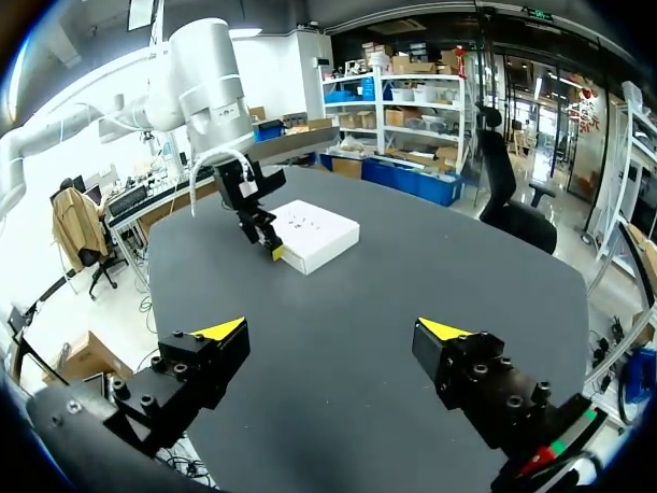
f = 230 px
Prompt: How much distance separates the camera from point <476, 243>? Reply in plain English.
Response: In this image, the depth of point <476, 243> is roughly 404 mm.

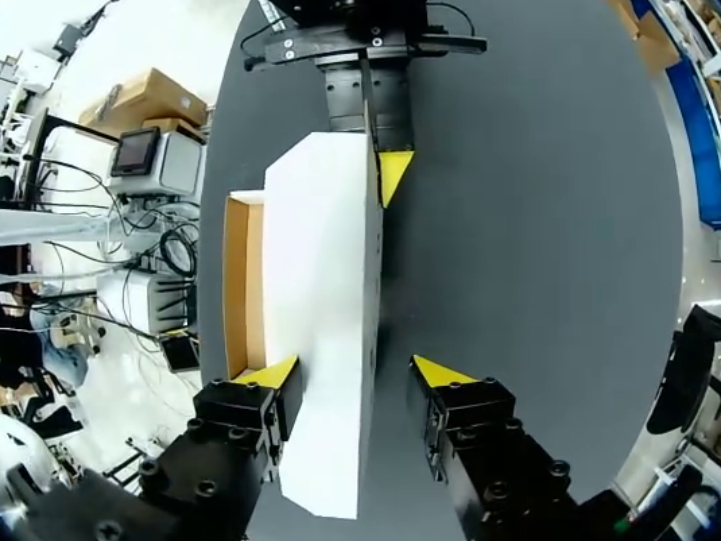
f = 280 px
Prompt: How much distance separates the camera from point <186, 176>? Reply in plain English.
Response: In this image, the depth of point <186, 176> is roughly 934 mm.

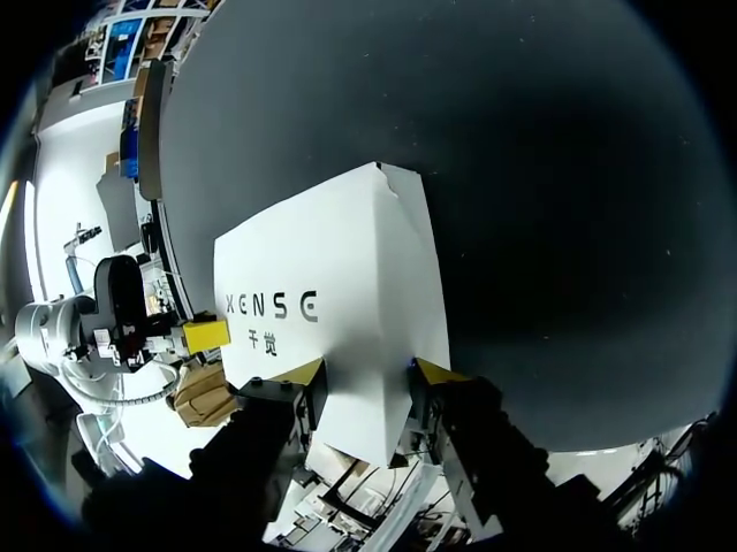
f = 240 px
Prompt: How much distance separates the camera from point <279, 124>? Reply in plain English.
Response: In this image, the depth of point <279, 124> is roughly 165 mm.

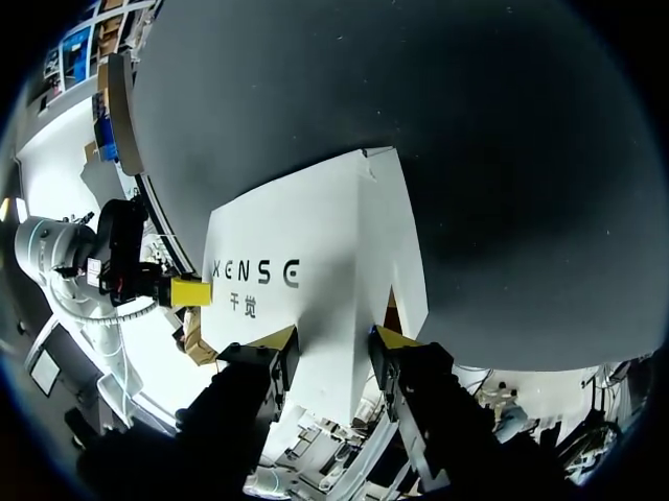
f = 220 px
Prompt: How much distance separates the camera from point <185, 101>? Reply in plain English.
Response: In this image, the depth of point <185, 101> is roughly 201 mm.

